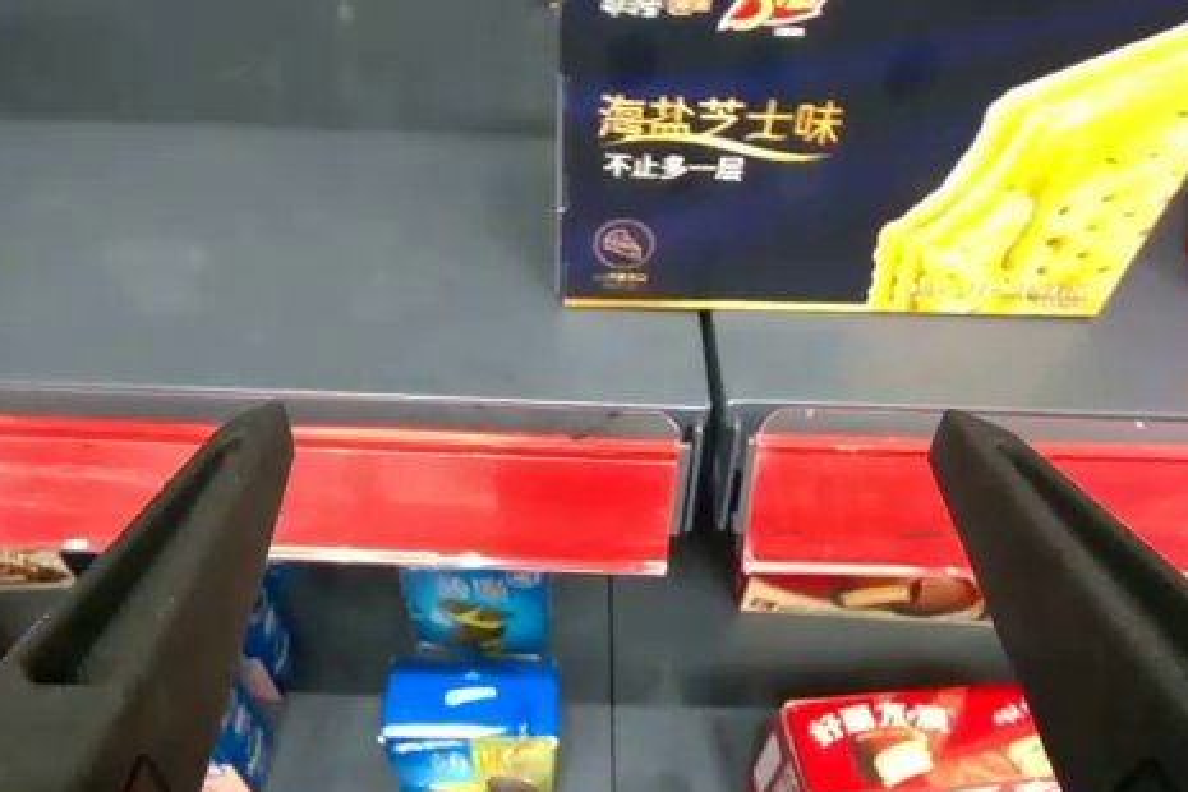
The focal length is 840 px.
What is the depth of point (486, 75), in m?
0.339
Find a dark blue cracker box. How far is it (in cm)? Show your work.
Position in the image: (468, 714)
Endpoints: (381, 737), (558, 737)
Size in the image = 558 - 381 = 177 px
Real size ≈ 9.4 cm
Depth = focal length × real size / size in the image = 840 × 9.4 / 177 = 44.6 cm
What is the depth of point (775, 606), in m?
0.623
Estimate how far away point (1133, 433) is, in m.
0.220
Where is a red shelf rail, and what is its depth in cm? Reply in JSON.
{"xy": [553, 502], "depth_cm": 23.0}
